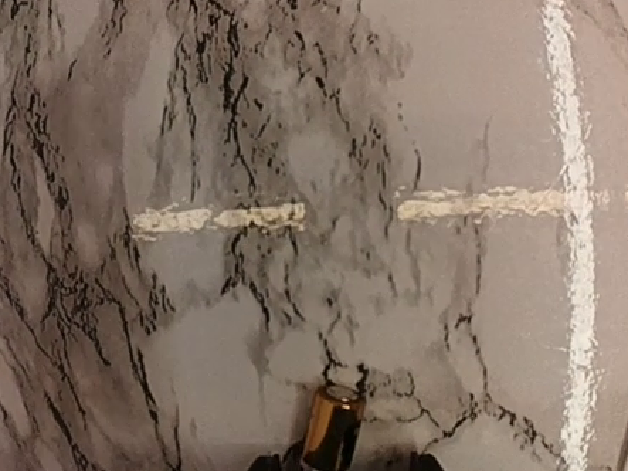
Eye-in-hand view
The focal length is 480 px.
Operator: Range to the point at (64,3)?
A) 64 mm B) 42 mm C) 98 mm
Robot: C) 98 mm
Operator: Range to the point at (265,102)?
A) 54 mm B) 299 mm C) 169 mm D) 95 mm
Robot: D) 95 mm
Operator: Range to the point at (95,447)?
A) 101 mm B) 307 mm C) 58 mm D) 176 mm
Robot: A) 101 mm
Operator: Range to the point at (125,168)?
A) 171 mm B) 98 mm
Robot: B) 98 mm
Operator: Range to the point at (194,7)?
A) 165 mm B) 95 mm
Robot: B) 95 mm
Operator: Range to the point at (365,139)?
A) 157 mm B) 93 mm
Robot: B) 93 mm
